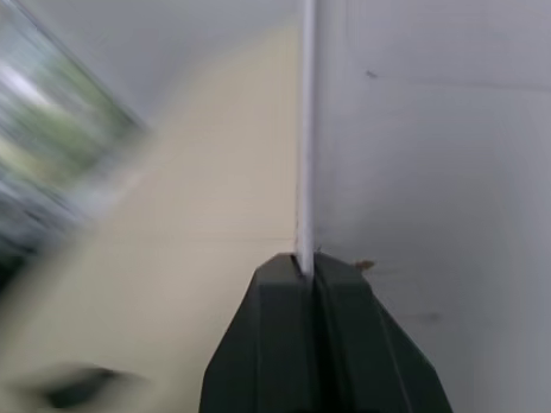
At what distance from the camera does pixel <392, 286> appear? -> approx. 0.103 m
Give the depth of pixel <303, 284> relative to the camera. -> approx. 0.080 m
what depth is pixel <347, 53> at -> approx. 0.114 m
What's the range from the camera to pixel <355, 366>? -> approx. 0.062 m
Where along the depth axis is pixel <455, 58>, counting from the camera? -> approx. 0.124 m
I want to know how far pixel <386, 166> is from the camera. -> approx. 0.109 m
